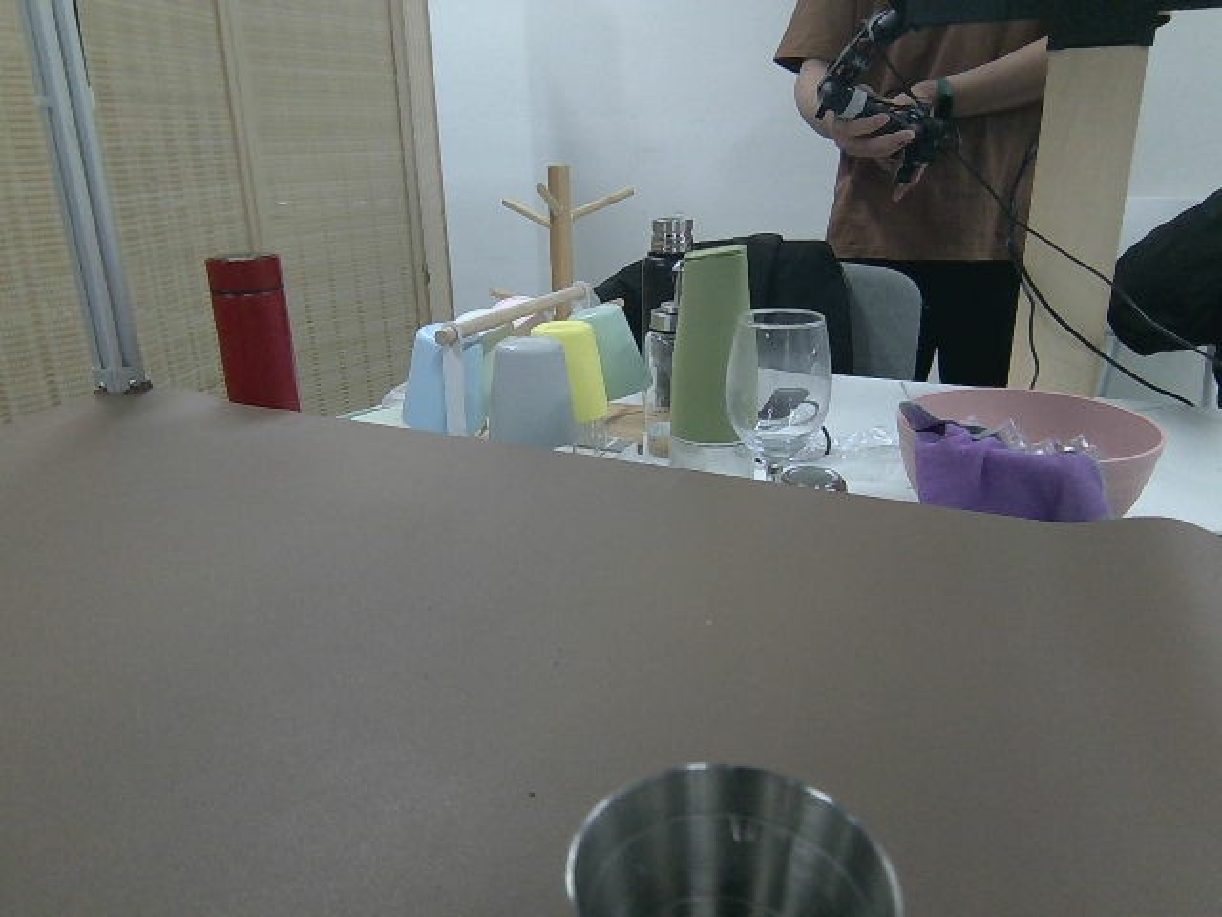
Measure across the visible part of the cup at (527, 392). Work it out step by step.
Actual size ≈ 6.4 cm
Endpoints: (491, 392), (569, 392)
Size in pixels = 569 - 491 = 78 px
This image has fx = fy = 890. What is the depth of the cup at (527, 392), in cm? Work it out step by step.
Depth = focal length × actual size / size in pixels = 890 × 6.4 / 78 = 73.0 cm
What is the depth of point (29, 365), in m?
1.22
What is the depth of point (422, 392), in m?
0.77
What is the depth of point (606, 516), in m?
0.53
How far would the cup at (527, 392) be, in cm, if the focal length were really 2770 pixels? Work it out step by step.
Depth = focal length × actual size / size in pixels = 2770 × 6.4 / 78 = 227.3 cm
